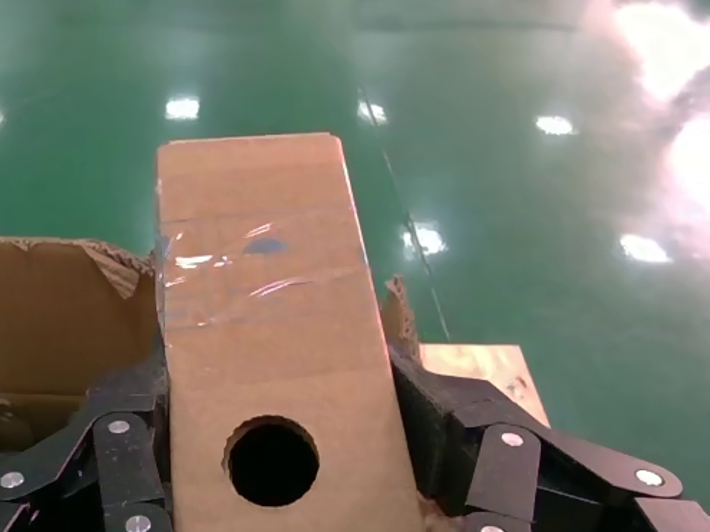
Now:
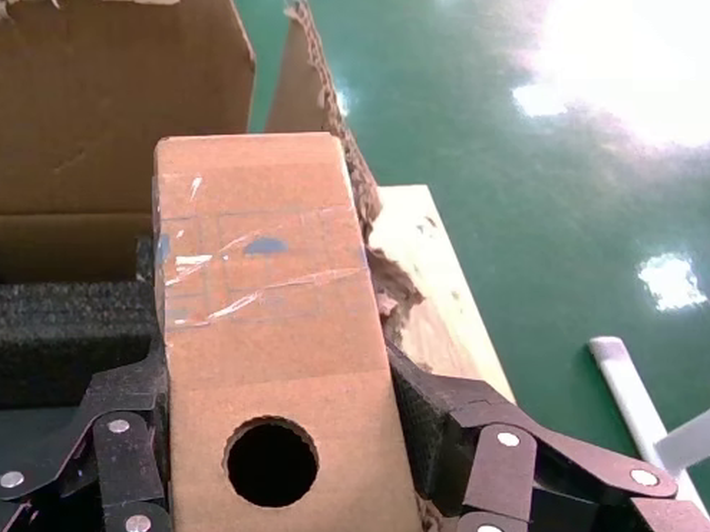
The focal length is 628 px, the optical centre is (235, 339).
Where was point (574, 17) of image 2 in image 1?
[676, 186]
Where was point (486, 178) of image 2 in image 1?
[583, 340]
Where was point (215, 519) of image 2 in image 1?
moved
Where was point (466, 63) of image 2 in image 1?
[564, 227]
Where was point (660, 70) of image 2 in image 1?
out of view
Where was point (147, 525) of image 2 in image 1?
on the gripper
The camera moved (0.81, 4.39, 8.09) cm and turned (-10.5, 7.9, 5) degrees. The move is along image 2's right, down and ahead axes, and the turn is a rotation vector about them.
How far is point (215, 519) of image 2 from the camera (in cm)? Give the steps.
In image 1: it moved, so can't triangulate
Estimated depth ~ 12.3 cm
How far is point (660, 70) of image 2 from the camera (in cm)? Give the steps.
In image 1: out of view, so can't triangulate
Estimated depth ~ 189.6 cm
